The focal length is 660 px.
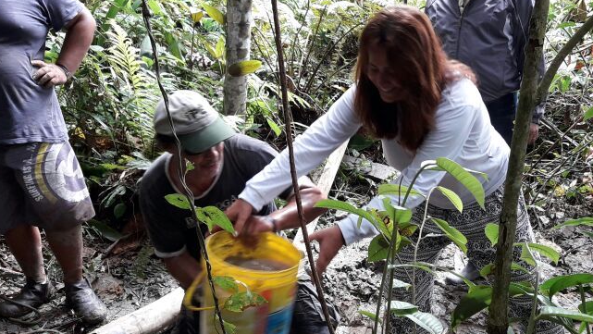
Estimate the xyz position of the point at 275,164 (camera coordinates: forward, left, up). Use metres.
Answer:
(2.36, 0.07, 0.01)

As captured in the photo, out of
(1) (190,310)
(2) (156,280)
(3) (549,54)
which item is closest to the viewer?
(1) (190,310)

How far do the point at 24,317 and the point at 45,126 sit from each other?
101 centimetres

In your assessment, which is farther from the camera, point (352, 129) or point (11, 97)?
point (11, 97)

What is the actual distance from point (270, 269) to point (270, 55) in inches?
135

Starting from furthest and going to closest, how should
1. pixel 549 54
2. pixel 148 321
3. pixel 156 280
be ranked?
1. pixel 549 54
2. pixel 156 280
3. pixel 148 321

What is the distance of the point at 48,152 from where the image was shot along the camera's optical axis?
3220 millimetres

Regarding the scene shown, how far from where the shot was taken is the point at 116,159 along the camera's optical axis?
14.3ft

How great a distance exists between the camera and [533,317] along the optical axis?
43.9 inches

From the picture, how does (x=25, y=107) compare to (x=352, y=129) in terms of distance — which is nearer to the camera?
(x=352, y=129)

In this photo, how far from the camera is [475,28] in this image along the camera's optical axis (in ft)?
11.6

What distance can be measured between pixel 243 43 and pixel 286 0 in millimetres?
2340

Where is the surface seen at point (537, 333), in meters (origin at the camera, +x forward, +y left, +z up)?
(2.64, -0.98, -0.68)

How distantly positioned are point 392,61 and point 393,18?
15 centimetres

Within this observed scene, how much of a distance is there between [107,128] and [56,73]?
1.15 metres

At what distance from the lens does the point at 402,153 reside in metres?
2.55

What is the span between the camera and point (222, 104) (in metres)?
4.56

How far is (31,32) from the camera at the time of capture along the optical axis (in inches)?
126

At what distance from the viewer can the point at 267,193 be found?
2.34m

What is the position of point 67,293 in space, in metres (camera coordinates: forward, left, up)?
(3.39, 1.16, -0.64)

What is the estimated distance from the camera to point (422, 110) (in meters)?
2.30

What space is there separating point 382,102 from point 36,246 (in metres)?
2.02

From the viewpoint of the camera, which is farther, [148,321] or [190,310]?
[148,321]
